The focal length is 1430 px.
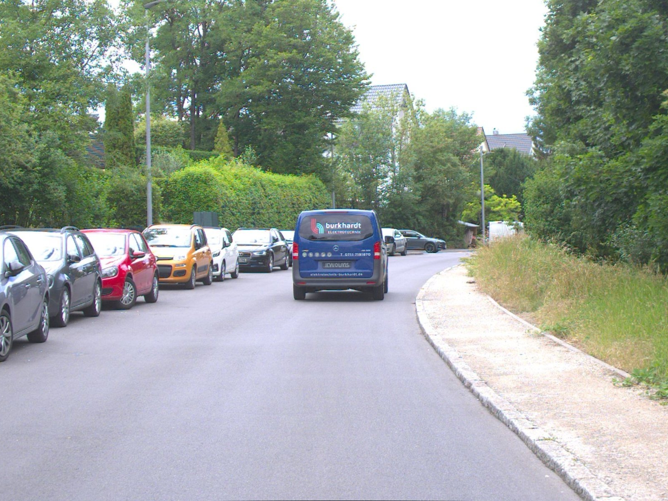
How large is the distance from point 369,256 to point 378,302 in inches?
36.9

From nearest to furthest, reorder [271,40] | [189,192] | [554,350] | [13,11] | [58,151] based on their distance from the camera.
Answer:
[554,350] → [58,151] → [13,11] → [189,192] → [271,40]

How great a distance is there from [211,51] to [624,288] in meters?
60.5

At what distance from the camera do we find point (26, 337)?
16.2 metres

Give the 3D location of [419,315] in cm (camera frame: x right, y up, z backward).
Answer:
(148, -112, -2467)

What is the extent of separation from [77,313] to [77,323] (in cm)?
15

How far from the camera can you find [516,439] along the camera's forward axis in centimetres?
1043

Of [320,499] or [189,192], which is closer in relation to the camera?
[320,499]

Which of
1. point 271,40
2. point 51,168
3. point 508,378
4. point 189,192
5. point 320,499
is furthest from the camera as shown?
point 271,40

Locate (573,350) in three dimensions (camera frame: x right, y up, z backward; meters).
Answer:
(2.77, -1.15, -16.53)

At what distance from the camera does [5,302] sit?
15.6 metres

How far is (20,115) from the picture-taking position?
1132 inches

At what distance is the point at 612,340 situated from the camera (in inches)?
625

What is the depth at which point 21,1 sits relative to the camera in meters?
38.1

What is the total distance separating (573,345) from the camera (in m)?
16.9

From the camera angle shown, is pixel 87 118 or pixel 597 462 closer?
pixel 597 462

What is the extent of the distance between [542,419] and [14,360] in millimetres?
6955

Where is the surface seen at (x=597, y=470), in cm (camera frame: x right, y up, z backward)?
(162, -134, -878)

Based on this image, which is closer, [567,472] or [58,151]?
[567,472]

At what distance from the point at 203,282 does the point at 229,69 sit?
4315 centimetres

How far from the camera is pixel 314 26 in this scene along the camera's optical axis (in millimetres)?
72698

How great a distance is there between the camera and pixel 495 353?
16576mm

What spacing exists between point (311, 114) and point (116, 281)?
161 ft
